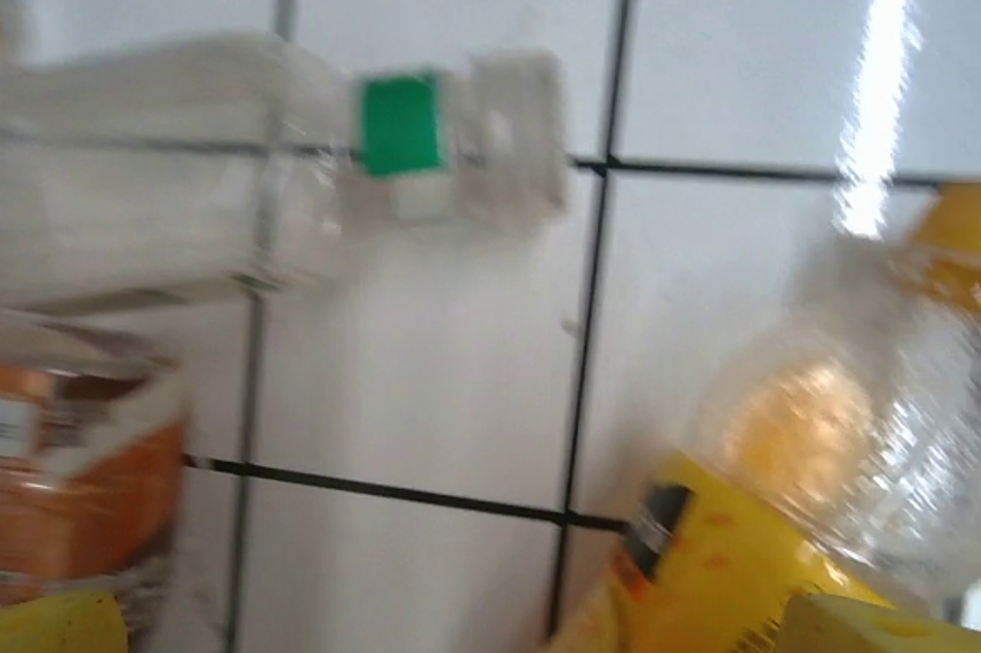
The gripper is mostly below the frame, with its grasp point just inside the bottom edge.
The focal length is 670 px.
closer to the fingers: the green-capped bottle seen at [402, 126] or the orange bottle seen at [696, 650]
the orange bottle

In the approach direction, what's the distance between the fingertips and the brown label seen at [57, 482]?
about 62mm

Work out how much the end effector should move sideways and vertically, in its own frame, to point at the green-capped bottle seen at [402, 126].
10mm left, 58mm up

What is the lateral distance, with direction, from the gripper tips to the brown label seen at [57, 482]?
94mm left

